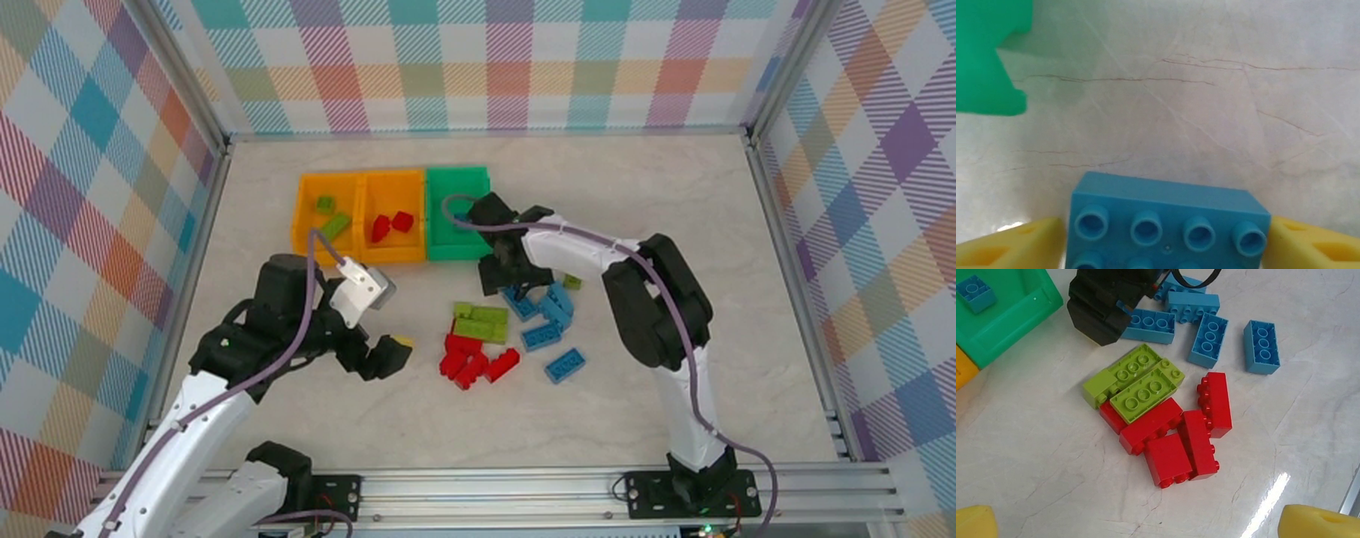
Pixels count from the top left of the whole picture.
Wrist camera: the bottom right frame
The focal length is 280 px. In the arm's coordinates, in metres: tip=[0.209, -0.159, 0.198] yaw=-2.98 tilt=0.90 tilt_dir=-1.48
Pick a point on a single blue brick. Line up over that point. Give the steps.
Single blue brick: pixel (973, 293)
Going straight down, the gripper lands at: (1119, 537)
Gap right in the picture: about -0.171 m
Gap up in the picture: about 0.255 m
Picture right, in the arm's axes = (cos(yaw), sin(yaw)) = (cos(-2.98), sin(-2.98)) = (-0.987, -0.161)
Picture up, in the arm's axes = (-sin(yaw), cos(yaw)) = (0.161, -0.987)
Move = gap right * picture right + gap up * picture up = -0.171 * (-0.987, -0.161) + 0.255 * (0.161, -0.987) = (0.210, -0.224) m
Target = tip + move = (0.209, -0.159) + (0.210, -0.224) = (0.419, -0.383) m
Distance to move = sqrt(0.210^2 + (-0.224)^2) = 0.307 m
Lined up to begin with (within 0.02 m)? 0.307 >= 0.02, so no
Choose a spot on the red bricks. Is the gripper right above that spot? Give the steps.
Red bricks: pixel (1182, 434)
Going straight down, the gripper lands at: (1119, 537)
Gap right in the picture: about 0.061 m
Gap up in the picture: about 0.092 m
Picture right, in the arm's axes = (cos(yaw), sin(yaw)) = (cos(-2.98), sin(-2.98)) = (-0.987, -0.161)
Picture up, in the arm's axes = (-sin(yaw), cos(yaw)) = (0.161, -0.987)
Move = gap right * picture right + gap up * picture up = 0.061 * (-0.987, -0.161) + 0.092 * (0.161, -0.987) = (-0.045, -0.101) m
Target = tip + move = (0.209, -0.159) + (-0.045, -0.101) = (0.164, -0.260) m
Distance to move = sqrt((-0.045)^2 + (-0.101)^2) = 0.111 m
Lined up (within 0.02 m)? 0.111 >= 0.02, so no
